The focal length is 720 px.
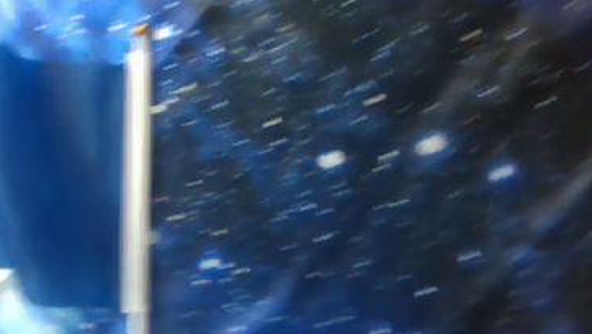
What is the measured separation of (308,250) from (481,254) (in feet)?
0.296

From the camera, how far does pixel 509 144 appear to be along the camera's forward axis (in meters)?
0.382

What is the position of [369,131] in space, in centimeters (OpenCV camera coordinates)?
(3.9, -1.9, 38.7)

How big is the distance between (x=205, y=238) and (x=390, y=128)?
118 millimetres

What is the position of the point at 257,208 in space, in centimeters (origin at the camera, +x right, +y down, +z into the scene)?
(-2.1, 2.3, 39.5)

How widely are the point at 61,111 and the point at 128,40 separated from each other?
55 mm

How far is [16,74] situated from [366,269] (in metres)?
0.218

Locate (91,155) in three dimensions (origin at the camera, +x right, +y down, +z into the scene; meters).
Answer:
(-0.115, -0.006, 0.400)

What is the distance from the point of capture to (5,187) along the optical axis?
378 millimetres

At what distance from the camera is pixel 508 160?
0.382 m

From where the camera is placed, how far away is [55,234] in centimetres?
39.6

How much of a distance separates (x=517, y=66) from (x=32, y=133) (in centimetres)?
26.3

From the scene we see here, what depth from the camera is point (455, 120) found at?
38.3 centimetres

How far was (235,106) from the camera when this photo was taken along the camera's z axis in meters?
0.393

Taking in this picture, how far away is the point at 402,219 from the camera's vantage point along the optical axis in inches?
15.31

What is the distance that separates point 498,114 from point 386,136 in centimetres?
5.8

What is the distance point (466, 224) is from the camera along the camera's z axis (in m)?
0.386

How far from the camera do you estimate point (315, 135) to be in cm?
39.0
